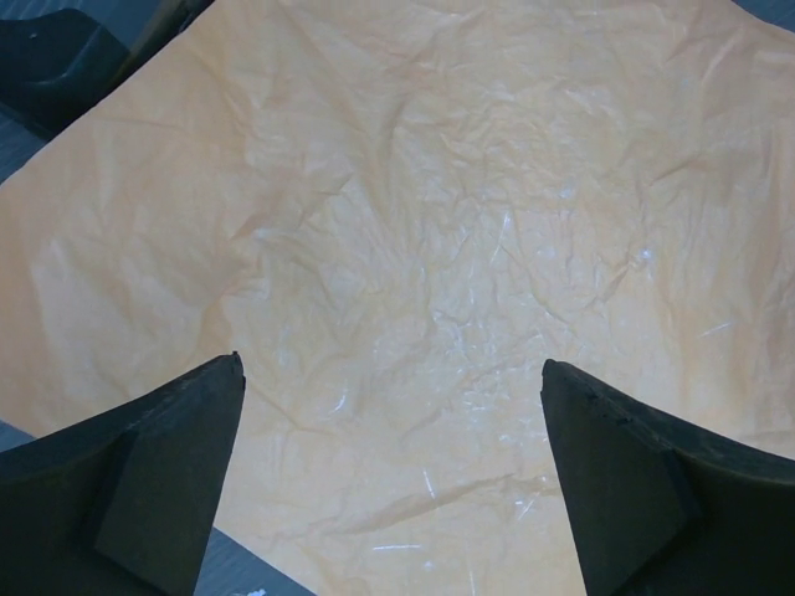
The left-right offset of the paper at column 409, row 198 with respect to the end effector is 0.4 in right.
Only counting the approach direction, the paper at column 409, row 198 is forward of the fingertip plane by 7.9 in.
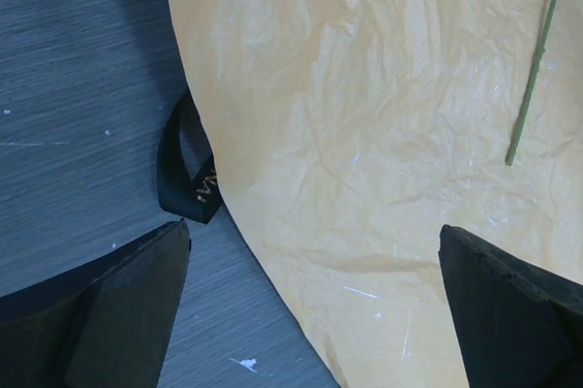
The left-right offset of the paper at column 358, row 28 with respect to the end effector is 1.2 in right.
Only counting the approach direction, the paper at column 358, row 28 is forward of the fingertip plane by 7.8 in.
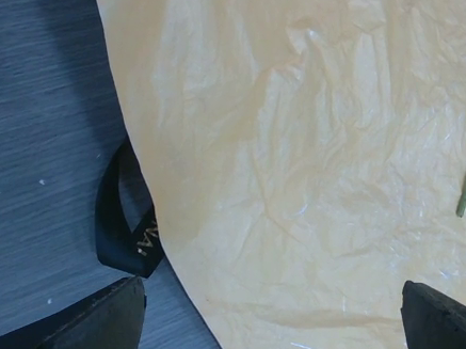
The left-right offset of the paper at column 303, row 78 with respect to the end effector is 0.8 in right.
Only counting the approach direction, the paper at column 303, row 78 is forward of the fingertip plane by 7.6 in.
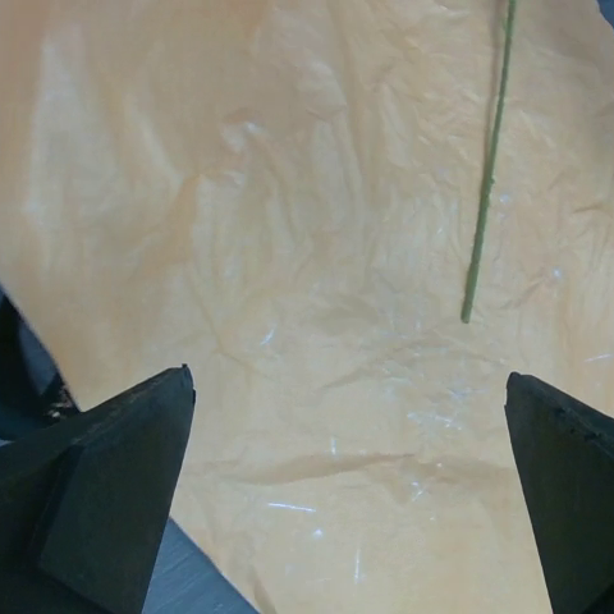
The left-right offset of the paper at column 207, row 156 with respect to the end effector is 2.9 in left.
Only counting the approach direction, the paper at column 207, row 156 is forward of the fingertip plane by 6.4 in.
